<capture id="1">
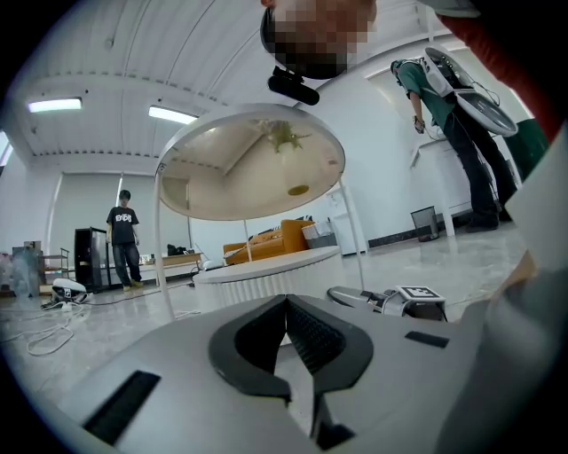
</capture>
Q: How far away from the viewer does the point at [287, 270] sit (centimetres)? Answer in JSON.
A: {"value_cm": 23.7}
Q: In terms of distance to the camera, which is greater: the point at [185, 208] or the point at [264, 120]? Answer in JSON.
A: {"value": "point at [185, 208]"}
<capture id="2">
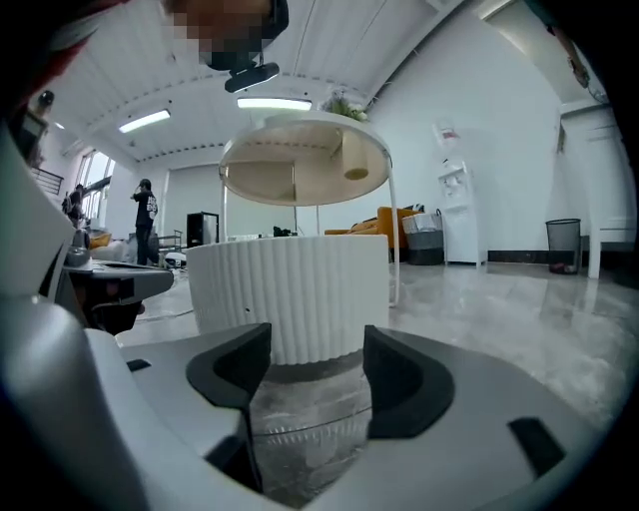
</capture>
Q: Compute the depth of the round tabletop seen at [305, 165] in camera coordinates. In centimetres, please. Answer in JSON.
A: {"value_cm": 45.8}
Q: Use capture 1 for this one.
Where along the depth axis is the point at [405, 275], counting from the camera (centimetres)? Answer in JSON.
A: {"value_cm": 45.4}
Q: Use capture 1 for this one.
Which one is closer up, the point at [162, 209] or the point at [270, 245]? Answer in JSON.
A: {"value": "point at [270, 245]"}
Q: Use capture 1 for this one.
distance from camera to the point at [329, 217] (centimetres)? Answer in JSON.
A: {"value_cm": 148.8}
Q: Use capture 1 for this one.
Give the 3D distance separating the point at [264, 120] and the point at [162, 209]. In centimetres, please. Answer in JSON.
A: {"value_cm": 366.3}
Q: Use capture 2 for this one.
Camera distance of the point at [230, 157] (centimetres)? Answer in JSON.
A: {"value_cm": 34.0}
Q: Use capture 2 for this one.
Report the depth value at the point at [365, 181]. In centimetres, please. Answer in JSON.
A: {"value_cm": 55.3}
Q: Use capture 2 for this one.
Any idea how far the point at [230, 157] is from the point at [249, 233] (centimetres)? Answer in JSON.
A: {"value_cm": 341.9}
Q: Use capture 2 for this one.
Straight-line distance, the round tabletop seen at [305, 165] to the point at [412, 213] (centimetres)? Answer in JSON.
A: {"value_cm": 137.6}
